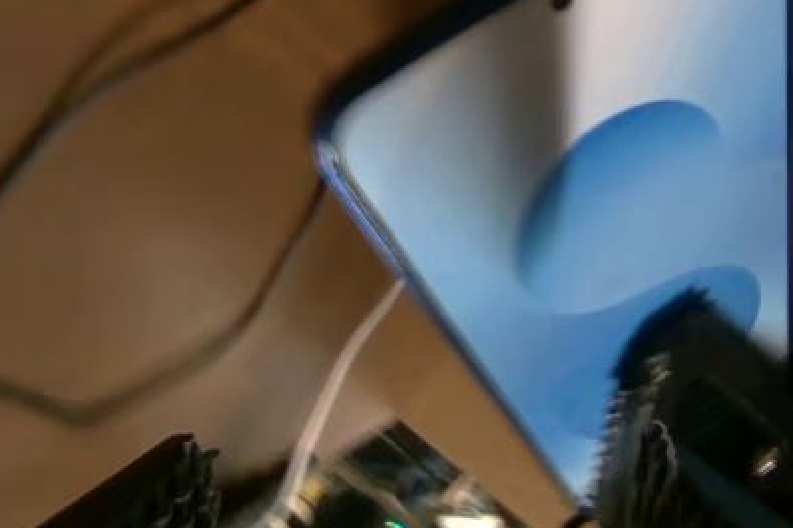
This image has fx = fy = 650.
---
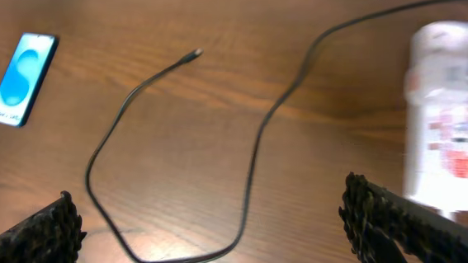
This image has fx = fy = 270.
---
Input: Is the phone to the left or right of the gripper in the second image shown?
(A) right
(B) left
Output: B
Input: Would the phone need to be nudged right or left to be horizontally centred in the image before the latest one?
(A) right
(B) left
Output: B
